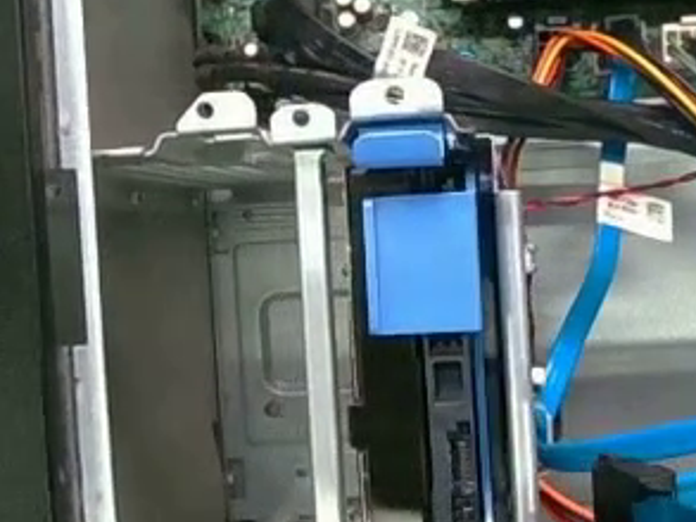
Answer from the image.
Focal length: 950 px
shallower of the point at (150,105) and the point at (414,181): the point at (414,181)
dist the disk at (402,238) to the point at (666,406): 19.0 cm
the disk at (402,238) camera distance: 17.7 cm
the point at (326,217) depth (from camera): 18.4 cm
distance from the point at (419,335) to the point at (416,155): 3.5 cm
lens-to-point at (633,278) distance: 32.7 cm
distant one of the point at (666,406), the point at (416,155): the point at (666,406)
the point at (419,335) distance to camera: 18.3 cm
